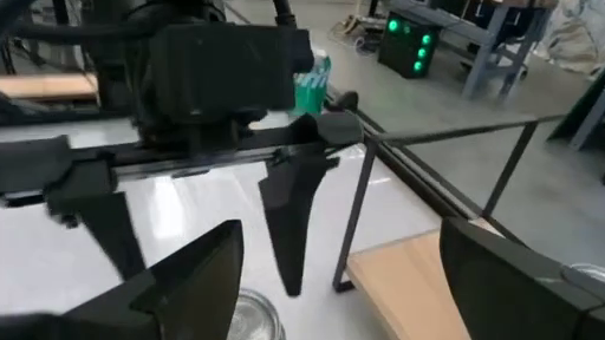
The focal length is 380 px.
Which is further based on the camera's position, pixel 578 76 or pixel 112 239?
pixel 578 76

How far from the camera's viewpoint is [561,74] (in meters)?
3.944

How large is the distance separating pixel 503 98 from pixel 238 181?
342.6 cm

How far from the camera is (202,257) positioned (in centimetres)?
7.9

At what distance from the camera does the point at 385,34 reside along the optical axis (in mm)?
3609

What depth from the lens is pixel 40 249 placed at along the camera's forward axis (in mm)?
385

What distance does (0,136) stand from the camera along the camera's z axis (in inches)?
20.74

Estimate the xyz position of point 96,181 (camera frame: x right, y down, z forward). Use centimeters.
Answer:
(-8.4, 0.5, 15.6)

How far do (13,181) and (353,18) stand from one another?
171.38 inches

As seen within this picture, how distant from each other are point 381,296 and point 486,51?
129.62 inches

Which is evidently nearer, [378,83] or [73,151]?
[73,151]

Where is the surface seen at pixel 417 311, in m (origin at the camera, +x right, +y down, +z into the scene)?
(0.102, 0.125, 0.335)

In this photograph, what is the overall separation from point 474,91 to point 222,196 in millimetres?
3379

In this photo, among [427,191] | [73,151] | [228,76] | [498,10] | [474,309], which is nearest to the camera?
[474,309]

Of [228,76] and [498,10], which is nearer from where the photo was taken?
[228,76]

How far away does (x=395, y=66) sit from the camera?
3595 mm

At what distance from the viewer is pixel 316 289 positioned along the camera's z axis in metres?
0.395

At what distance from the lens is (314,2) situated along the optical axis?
517.3 centimetres

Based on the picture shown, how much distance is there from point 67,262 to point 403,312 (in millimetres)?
326

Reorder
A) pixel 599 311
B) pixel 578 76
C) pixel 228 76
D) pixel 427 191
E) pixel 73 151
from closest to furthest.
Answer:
pixel 599 311
pixel 228 76
pixel 73 151
pixel 427 191
pixel 578 76

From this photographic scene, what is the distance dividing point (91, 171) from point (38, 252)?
29.9 cm

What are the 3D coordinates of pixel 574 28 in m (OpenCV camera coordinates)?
(2.600, -1.346, 3.611)

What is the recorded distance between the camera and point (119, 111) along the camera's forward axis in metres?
0.609
